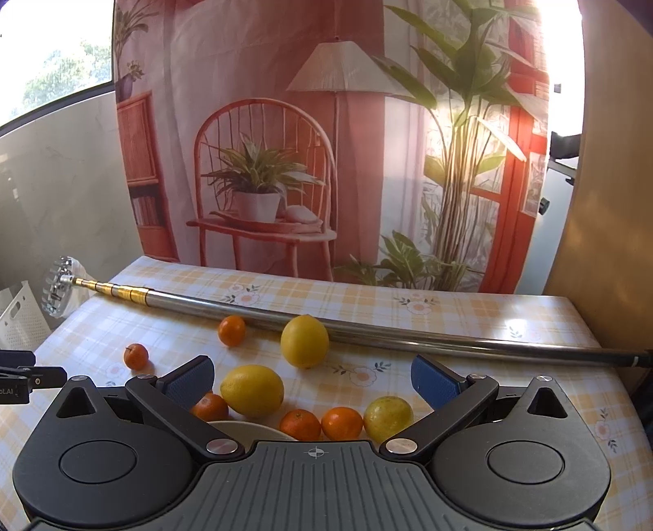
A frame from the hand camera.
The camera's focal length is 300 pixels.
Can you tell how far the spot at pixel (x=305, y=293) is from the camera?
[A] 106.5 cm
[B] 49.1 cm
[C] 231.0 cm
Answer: B
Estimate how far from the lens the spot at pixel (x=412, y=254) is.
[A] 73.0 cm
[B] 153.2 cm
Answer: A
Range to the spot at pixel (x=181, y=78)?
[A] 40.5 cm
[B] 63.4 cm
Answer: B
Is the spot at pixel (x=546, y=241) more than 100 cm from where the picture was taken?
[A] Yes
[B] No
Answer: B
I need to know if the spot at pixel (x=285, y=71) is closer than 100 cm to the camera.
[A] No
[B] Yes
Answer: B
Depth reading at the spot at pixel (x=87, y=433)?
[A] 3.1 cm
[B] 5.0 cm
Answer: B
